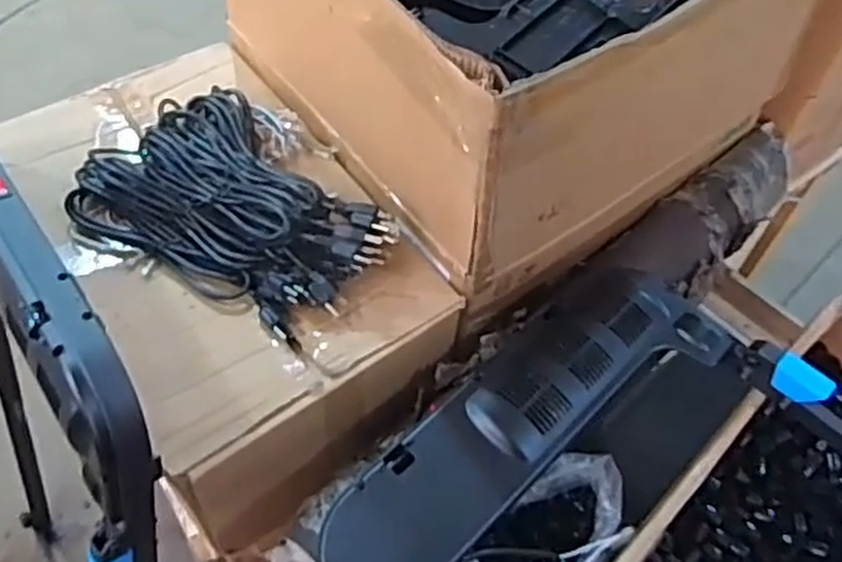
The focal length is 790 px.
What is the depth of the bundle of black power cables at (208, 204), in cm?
88.6
